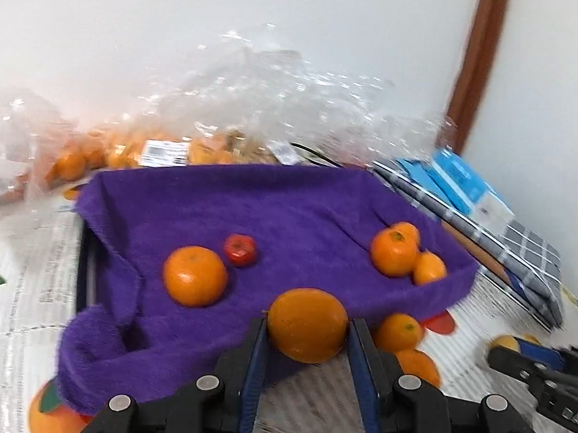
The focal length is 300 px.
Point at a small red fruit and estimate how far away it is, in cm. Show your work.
Location: (241, 250)
Opposite edges: (224, 250), (256, 250)
Size in the image = 256 - 224 = 32 px
Actual size ≈ 2.4 cm
Distance = focal length × actual size / size in the image = 300 × 2.4 / 32 = 22.5 cm
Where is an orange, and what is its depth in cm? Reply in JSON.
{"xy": [195, 276], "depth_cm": 16.8}
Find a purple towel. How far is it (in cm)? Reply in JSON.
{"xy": [313, 222], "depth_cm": 30.4}
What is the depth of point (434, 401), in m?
0.067
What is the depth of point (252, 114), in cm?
38.3
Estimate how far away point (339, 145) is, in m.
0.440
